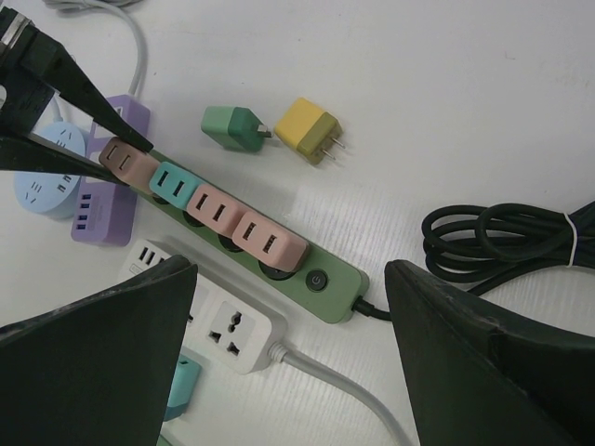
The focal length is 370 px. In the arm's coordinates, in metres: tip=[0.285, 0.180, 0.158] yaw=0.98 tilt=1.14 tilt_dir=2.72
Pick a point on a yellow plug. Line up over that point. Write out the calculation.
Yellow plug: pixel (307, 129)
Spot straight below the gripper: (349, 284)
Gap right in the picture ≈ -0.033 m
Gap up in the picture ≈ 0.127 m
Picture right, in the arm's axes = (cos(yaw), sin(yaw)) = (cos(0.98), sin(0.98)) = (0.557, 0.830)
Picture up, in the arm's axes = (-sin(yaw), cos(yaw)) = (-0.830, 0.557)
Move = gap right × picture right + gap up × picture up = -0.033 × (0.557, 0.830) + 0.127 × (-0.830, 0.557) = (-0.124, 0.043) m
New position = tip + move = (0.285, 0.180) + (-0.124, 0.043) = (0.161, 0.223) m
Distance to move = √((-0.124)² + 0.043²) = 0.131 m
Lined up before the move (within 0.02 m)? 0.131 ≥ 0.02, so no
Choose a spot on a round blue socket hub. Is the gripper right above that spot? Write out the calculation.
Round blue socket hub: pixel (46, 194)
Spot straight below the gripper: (349, 284)
Gap right in the picture ≈ -0.327 m
Gap up in the picture ≈ 0.101 m
Picture right, in the arm's axes = (cos(yaw), sin(yaw)) = (cos(0.98), sin(0.98)) = (0.557, 0.830)
Picture up, in the arm's axes = (-sin(yaw), cos(yaw)) = (-0.830, 0.557)
Move = gap right × picture right + gap up × picture up = -0.327 × (0.557, 0.830) + 0.101 × (-0.830, 0.557) = (-0.266, -0.215) m
New position = tip + move = (0.285, 0.180) + (-0.266, -0.215) = (0.019, -0.035) m
Distance to move = √((-0.266)² + (-0.215)²) = 0.342 m
Lined up (within 0.02 m)? 0.342 ≥ 0.02, so no
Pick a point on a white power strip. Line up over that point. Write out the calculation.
White power strip: pixel (234, 330)
Spot straight below the gripper: (349, 284)
Gap right in the picture ≈ -0.091 m
Gap up in the picture ≈ -0.033 m
Picture right, in the arm's axes = (cos(yaw), sin(yaw)) = (cos(0.98), sin(0.98)) = (0.557, 0.830)
Picture up, in the arm's axes = (-sin(yaw), cos(yaw)) = (-0.830, 0.557)
Move = gap right × picture right + gap up × picture up = -0.091 × (0.557, 0.830) + (-0.033) × (-0.830, 0.557) = (-0.023, -0.094) m
New position = tip + move = (0.285, 0.180) + (-0.023, -0.094) = (0.262, 0.086) m
Distance to move = √((-0.023)² + (-0.094)²) = 0.097 m
Lined up before the move (within 0.02 m)? 0.097 ≥ 0.02, so no
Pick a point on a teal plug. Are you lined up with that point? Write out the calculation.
Teal plug: pixel (234, 127)
Spot straight below the gripper: (349, 284)
Gap right in the picture ≈ -0.093 m
Gap up in the picture ≈ 0.133 m
Picture right, in the arm's axes = (cos(yaw), sin(yaw)) = (cos(0.98), sin(0.98)) = (0.557, 0.830)
Picture up, in the arm's axes = (-sin(yaw), cos(yaw)) = (-0.830, 0.557)
Move = gap right × picture right + gap up × picture up = -0.093 × (0.557, 0.830) + 0.133 × (-0.830, 0.557) = (-0.162, -0.003) m
New position = tip + move = (0.285, 0.180) + (-0.162, -0.003) = (0.123, 0.177) m
Distance to move = √((-0.162)² + (-0.003)²) = 0.162 m
Lined up (within 0.02 m)? 0.162 ≥ 0.02, so no
